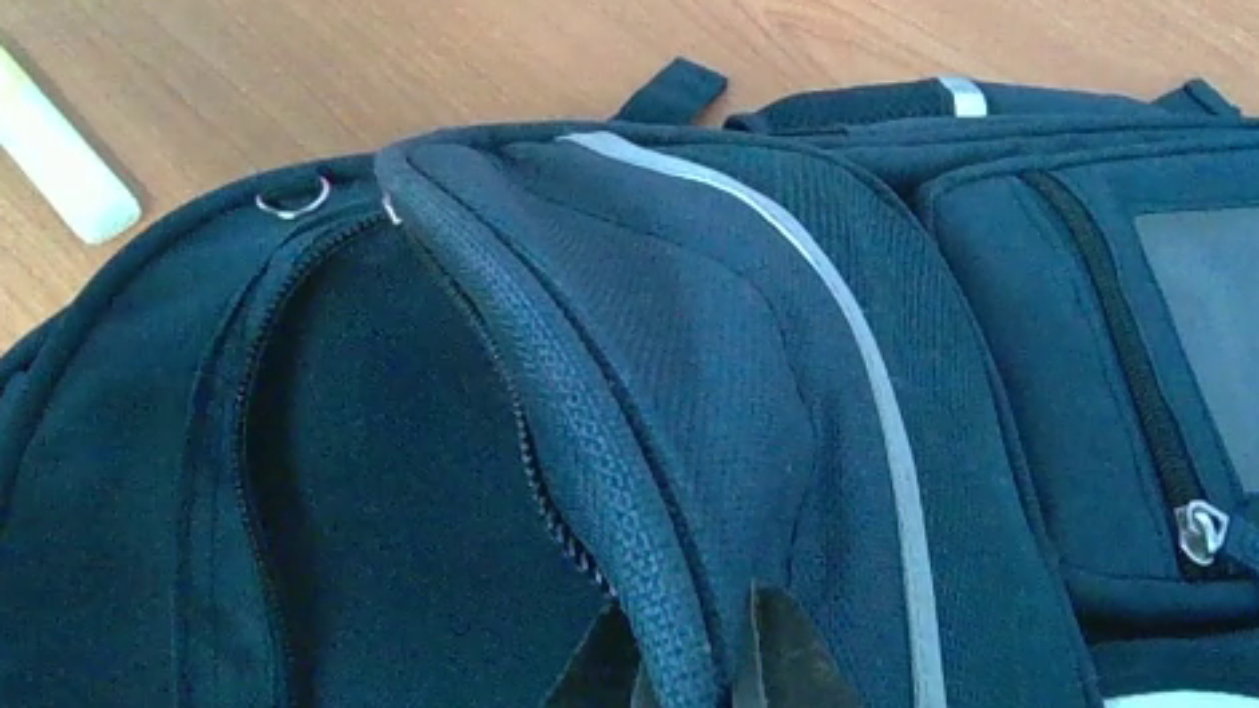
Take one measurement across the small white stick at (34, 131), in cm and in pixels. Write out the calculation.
Physical size ≈ 2.4 cm
Endpoints: (8, 154), (59, 111)
Size in the image = √((59 - 8)² + (154 - 111)²) = 67 px
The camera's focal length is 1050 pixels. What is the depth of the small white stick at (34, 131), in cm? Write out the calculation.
Depth = focal length × physical size / size in the image = 1050 × 2.4 / 67 = 37.6 cm
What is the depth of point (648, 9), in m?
0.462
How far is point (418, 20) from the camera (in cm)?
45.0
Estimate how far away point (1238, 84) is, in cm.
46.6
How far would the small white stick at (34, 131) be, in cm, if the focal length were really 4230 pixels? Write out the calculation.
Depth = focal length × physical size / size in the image = 4230 × 2.4 / 67 = 151.5 cm
